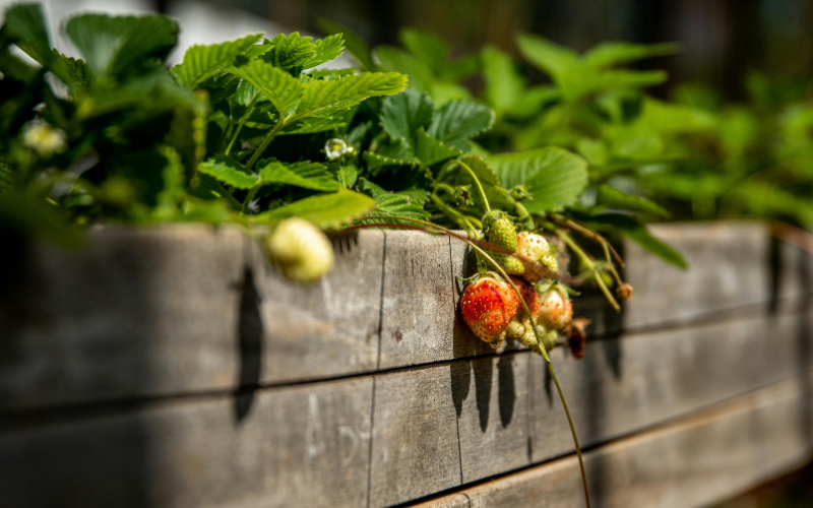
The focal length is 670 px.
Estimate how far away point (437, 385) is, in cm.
28.0
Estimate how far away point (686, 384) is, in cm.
44.8
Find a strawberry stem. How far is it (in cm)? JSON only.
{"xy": [589, 267], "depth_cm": 33.7}
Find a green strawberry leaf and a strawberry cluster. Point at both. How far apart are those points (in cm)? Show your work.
Green strawberry leaf: at (323, 209), depth ~ 22.3 cm
Strawberry cluster: at (526, 277), depth ~ 29.0 cm
Offset across the image ~ 8.3 cm
Depth offset = 29.0 - 22.3 = 6.7 cm
Straight-line distance = sqrt(offset across the image**2 + depth offset**2) = sqrt(8.3**2 + 6.7**2) = 10.7 cm
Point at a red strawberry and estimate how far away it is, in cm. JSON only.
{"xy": [489, 308], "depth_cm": 26.6}
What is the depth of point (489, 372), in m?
0.304
